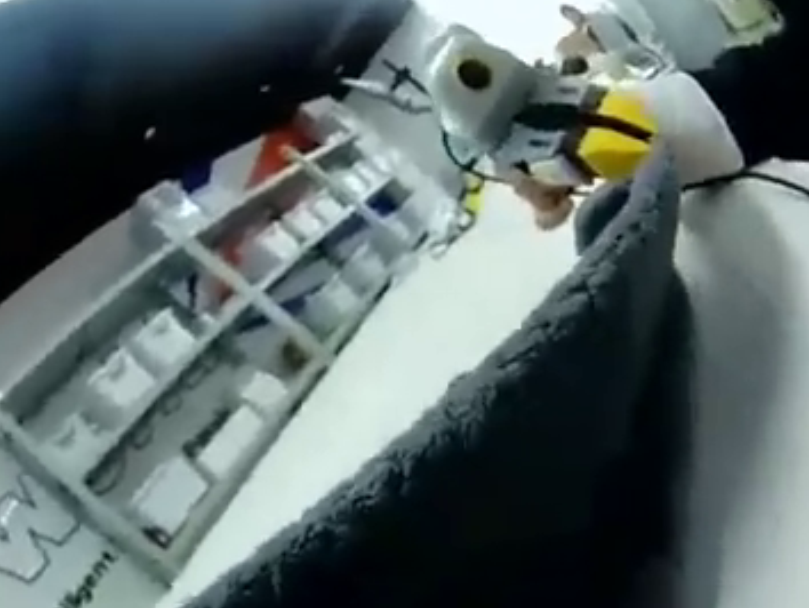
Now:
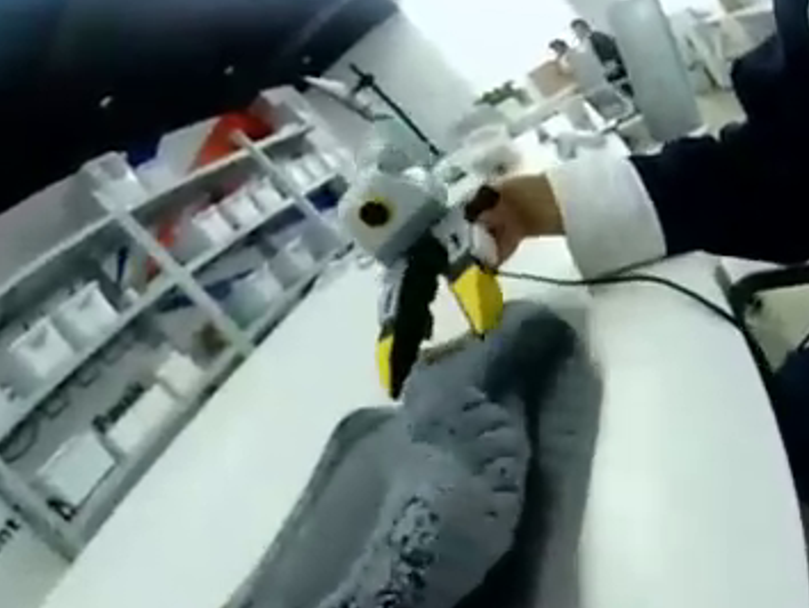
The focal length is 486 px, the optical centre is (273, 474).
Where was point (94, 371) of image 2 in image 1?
[178, 398]
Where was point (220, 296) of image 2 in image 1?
[296, 310]
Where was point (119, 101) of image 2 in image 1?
[163, 131]
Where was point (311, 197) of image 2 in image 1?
[371, 204]
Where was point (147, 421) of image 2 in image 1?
[237, 442]
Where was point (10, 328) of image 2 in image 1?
[86, 364]
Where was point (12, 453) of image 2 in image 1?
[102, 486]
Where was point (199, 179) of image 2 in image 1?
[257, 197]
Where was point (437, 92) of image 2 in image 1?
hidden
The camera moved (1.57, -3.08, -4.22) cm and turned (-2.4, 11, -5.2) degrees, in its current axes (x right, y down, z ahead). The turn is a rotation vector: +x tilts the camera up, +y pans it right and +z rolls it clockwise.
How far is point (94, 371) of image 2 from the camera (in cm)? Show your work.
In image 1: (178, 398)
Lens distortion: too large to triangulate
Depth ≈ 289.0 cm
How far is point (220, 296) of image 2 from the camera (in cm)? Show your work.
In image 1: (296, 310)
Lens distortion: too large to triangulate
Depth ≈ 358.9 cm
